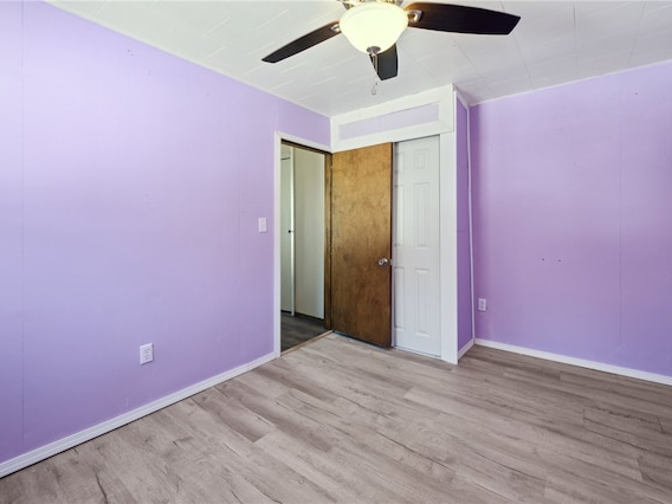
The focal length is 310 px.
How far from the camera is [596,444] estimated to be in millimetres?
1700

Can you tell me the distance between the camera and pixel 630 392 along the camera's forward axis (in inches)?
87.2

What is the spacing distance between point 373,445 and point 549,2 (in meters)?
2.62

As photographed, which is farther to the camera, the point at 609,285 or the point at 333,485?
the point at 609,285

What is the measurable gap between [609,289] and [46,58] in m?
4.08

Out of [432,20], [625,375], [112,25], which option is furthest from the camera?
[625,375]

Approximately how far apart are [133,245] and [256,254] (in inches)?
36.9

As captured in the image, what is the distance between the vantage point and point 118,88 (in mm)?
1967

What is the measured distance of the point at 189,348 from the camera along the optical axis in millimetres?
2330

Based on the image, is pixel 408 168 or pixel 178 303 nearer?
pixel 178 303

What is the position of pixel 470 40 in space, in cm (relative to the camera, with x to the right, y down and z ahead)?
(88, -138, 203)

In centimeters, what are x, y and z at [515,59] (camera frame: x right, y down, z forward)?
(132, -141, 226)

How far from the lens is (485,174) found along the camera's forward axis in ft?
9.99

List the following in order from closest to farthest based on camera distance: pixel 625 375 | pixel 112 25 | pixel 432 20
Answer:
1. pixel 432 20
2. pixel 112 25
3. pixel 625 375

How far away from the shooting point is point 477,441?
175 centimetres

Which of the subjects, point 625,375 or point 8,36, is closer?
point 8,36

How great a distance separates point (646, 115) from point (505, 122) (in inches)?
39.0

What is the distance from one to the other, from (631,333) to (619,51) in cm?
210

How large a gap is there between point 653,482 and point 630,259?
5.39 feet

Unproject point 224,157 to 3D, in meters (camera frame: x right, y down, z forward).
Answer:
(-0.87, -0.74, 2.50)

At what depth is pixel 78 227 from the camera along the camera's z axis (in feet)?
5.97

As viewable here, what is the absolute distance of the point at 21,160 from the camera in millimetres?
1645

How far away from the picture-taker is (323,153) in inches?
136
